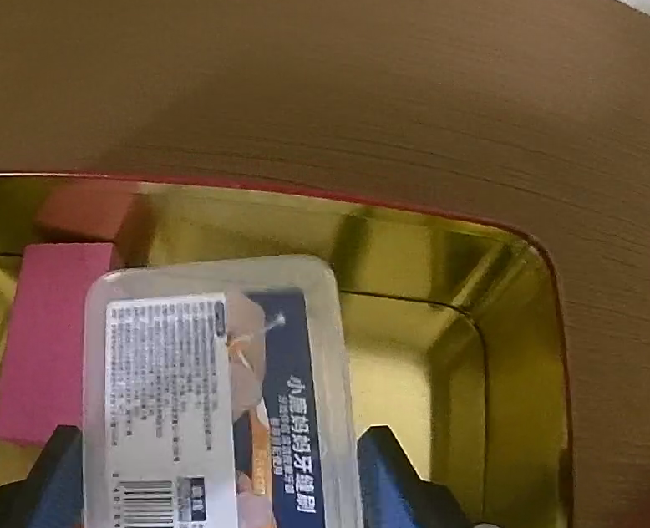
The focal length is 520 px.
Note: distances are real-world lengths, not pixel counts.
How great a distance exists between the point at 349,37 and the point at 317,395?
20.8cm

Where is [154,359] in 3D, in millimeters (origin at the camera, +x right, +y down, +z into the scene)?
(-36, 20, 105)

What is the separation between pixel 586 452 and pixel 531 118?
6.32 inches

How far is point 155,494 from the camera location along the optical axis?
91 millimetres

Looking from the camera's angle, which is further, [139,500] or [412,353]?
[412,353]

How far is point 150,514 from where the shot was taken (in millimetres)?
90

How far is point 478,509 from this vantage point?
0.512 ft

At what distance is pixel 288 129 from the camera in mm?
219

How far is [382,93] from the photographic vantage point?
0.775 feet

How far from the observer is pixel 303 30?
252 millimetres

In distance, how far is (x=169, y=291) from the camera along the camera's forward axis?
113mm

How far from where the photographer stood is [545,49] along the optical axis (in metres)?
0.274

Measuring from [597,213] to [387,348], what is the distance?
13.0 cm

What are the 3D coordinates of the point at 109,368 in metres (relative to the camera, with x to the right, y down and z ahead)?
(-0.046, 0.022, 0.103)

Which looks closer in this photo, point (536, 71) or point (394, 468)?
point (394, 468)

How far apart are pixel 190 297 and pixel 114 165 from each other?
0.116 metres

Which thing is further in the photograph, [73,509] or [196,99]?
[196,99]
